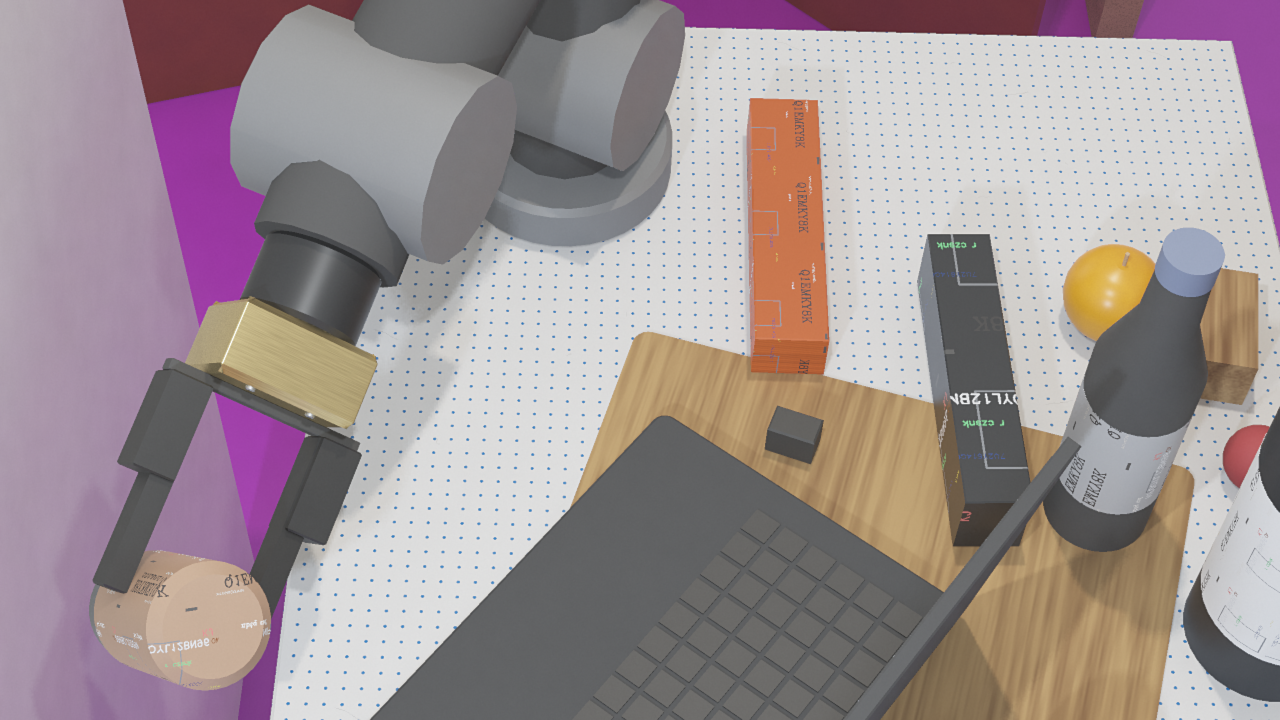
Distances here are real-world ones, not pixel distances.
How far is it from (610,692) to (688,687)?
1.64 inches

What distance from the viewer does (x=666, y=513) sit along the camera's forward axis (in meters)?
1.16

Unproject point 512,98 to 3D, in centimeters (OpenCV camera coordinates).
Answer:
(-6.7, -13.8, 108.7)

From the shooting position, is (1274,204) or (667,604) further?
(1274,204)

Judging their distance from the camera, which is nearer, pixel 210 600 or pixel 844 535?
pixel 210 600

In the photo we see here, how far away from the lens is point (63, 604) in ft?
4.22

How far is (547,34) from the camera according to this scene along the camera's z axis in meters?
1.20

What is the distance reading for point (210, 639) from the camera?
3.191 ft

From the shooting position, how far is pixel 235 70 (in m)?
2.39

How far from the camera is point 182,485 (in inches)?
64.87

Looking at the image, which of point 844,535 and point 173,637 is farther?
point 844,535

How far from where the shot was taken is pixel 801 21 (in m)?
2.50

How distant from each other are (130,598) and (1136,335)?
20.25 inches

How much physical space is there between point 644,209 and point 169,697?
60.9 centimetres

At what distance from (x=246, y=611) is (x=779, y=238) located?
0.43m

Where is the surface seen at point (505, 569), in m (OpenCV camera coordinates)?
(-0.075, 0.117, 1.150)

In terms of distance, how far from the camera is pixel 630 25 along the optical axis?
1195mm
